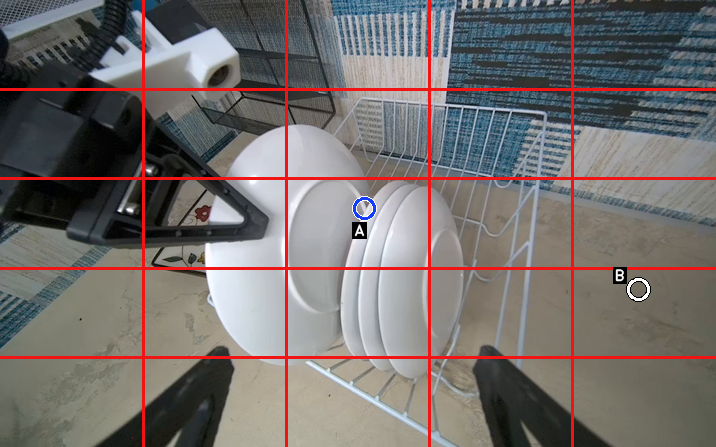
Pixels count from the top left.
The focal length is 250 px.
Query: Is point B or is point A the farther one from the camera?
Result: Point B
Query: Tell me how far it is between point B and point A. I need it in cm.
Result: Approx. 39.9 centimeters
